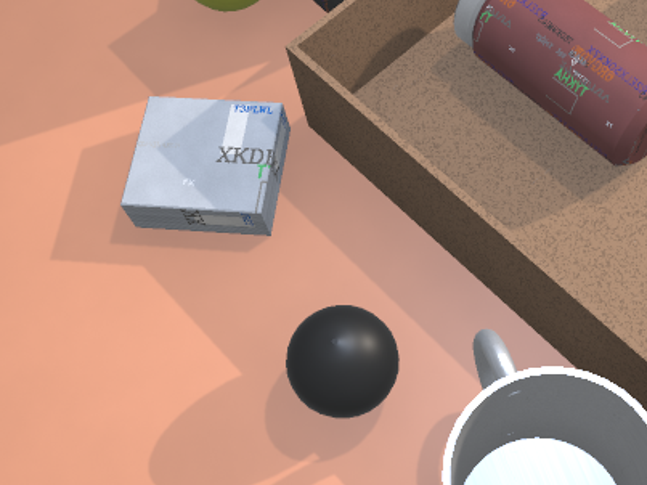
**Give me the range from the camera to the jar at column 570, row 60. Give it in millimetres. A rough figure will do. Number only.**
492

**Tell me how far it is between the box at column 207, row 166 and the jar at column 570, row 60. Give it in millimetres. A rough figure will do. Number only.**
208

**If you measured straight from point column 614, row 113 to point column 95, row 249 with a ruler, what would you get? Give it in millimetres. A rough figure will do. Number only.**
301

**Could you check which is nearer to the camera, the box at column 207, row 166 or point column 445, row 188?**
point column 445, row 188

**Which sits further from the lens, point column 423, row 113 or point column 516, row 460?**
point column 423, row 113

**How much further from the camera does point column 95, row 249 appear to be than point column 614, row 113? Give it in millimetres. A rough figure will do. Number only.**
73

